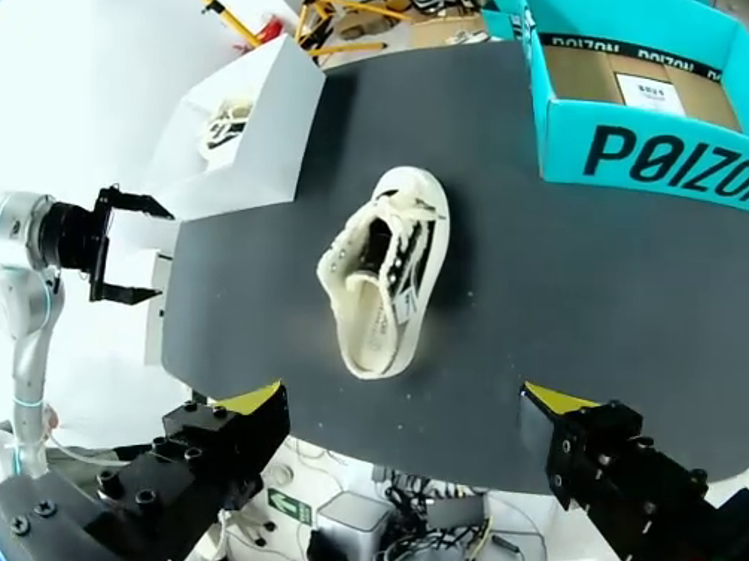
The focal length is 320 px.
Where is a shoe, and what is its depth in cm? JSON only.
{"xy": [378, 270], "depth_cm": 32.7}
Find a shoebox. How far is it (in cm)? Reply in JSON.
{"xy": [276, 76], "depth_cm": 40.1}
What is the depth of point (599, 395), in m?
0.292
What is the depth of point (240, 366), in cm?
47.3
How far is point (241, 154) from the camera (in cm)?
37.0
